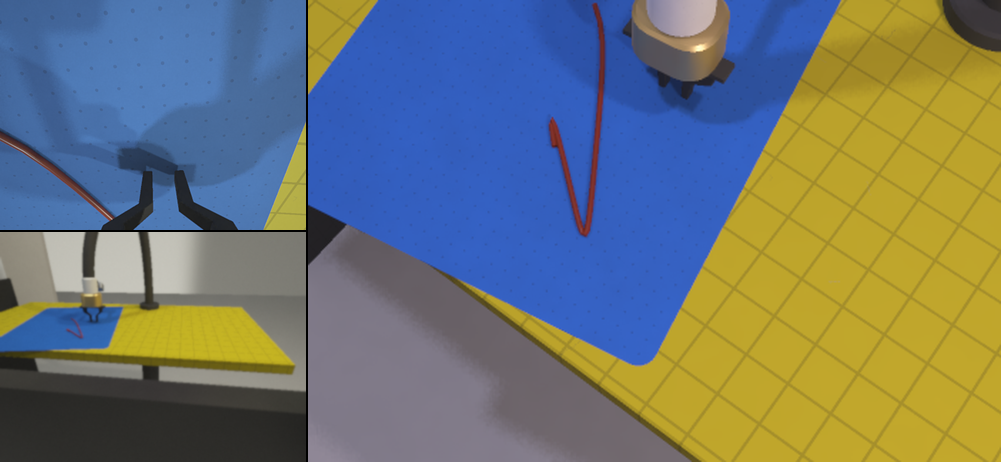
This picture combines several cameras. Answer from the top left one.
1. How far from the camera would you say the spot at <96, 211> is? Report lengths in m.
About 0.160m
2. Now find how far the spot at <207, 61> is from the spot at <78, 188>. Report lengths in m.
About 0.121m
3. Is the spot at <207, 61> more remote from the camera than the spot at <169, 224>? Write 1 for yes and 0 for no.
0
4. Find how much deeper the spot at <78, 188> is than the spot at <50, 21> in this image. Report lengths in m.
About 0.052m
